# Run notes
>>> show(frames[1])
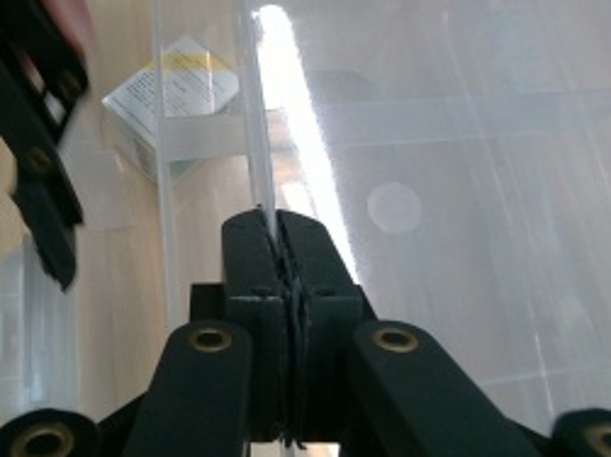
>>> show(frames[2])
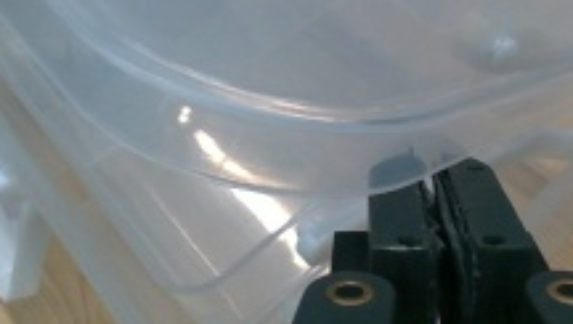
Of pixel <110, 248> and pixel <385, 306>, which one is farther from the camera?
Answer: pixel <110, 248>
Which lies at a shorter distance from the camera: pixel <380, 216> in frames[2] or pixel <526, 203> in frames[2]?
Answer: pixel <380, 216> in frames[2]
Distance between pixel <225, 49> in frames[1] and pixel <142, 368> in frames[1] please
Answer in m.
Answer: 0.173
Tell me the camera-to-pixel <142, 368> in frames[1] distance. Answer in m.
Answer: 0.262
